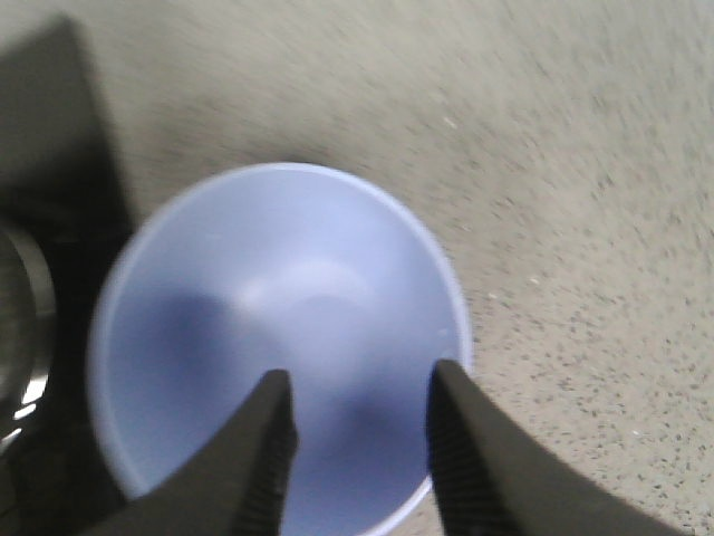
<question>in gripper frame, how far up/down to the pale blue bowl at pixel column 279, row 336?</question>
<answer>2.5 inches down</answer>
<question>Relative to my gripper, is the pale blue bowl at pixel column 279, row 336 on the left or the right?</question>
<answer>left</answer>
